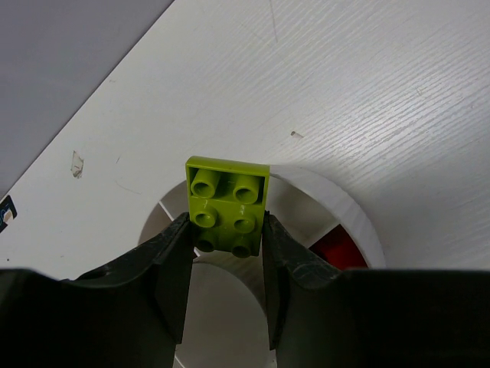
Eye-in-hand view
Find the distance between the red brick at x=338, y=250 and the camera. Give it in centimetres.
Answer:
14.2
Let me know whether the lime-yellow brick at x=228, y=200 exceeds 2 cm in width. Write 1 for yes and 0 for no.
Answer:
1
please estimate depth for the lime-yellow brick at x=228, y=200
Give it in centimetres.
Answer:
12.8
